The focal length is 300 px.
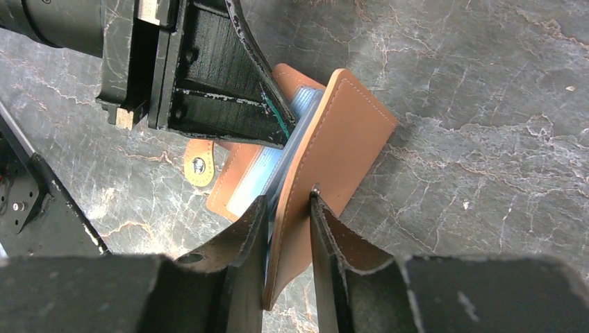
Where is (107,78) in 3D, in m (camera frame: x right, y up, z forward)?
(-0.077, 0.037, 0.123)

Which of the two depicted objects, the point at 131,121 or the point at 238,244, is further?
the point at 131,121

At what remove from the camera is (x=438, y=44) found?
0.173 metres

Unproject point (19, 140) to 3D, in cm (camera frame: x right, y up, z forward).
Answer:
(-32.2, 3.2, 35.0)

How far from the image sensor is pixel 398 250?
0.178 m

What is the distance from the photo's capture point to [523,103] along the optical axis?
0.156m

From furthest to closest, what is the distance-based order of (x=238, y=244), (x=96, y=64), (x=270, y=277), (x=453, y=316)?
(x=96, y=64)
(x=270, y=277)
(x=238, y=244)
(x=453, y=316)

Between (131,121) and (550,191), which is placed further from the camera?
(550,191)

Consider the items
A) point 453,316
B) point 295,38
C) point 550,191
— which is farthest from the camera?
point 295,38

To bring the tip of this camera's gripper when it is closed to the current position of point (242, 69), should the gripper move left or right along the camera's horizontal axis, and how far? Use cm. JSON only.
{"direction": "left", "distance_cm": 2.4}

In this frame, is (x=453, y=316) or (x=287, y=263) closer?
(x=453, y=316)

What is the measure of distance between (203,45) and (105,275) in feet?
0.442

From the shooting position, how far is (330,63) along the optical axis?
0.654 ft

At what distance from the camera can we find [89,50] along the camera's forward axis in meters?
0.135

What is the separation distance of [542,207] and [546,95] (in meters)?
0.057

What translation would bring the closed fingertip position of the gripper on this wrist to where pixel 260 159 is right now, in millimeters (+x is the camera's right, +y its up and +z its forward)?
(-18, 21, 34)

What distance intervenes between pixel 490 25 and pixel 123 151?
0.296m

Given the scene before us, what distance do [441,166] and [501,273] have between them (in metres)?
0.151

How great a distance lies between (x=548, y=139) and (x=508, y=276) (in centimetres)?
16.1

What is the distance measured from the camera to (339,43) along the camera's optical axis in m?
0.197

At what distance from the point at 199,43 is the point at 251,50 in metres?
0.025

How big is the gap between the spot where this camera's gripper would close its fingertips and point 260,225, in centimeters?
4.4

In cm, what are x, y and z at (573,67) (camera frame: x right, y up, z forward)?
(13.9, 5.0, 14.8)

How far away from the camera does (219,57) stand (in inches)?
5.85

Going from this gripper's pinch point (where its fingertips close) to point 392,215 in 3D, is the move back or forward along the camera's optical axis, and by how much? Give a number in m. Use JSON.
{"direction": "forward", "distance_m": 0.030}

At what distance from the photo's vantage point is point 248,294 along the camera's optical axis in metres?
0.080

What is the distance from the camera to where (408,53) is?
7.08 inches
